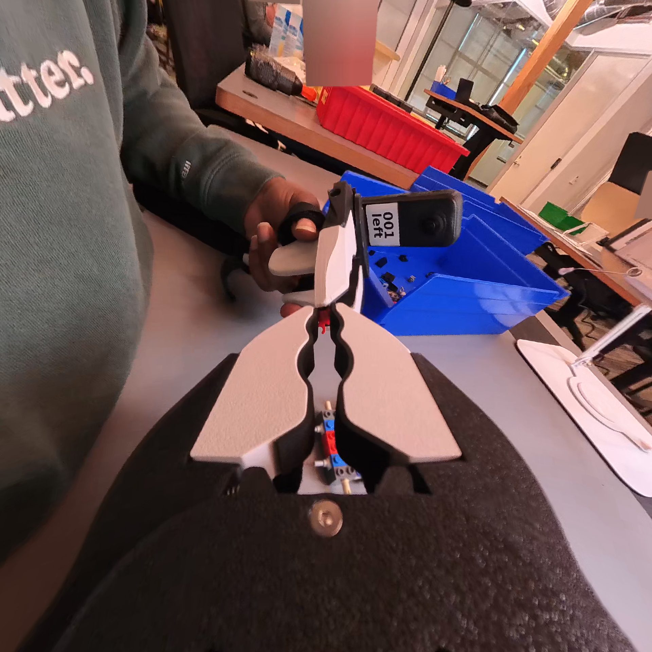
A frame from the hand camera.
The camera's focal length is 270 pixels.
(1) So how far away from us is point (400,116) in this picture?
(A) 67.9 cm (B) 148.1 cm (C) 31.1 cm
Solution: (A) 67.9 cm
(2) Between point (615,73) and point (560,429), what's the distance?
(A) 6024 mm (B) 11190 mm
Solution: (A) 6024 mm
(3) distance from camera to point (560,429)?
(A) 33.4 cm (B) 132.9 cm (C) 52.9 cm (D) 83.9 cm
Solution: (A) 33.4 cm
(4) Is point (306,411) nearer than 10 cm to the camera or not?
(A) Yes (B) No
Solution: (A) Yes
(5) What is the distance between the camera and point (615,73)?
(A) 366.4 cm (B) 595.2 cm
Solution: (A) 366.4 cm
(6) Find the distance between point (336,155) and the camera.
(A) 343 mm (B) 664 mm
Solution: (B) 664 mm
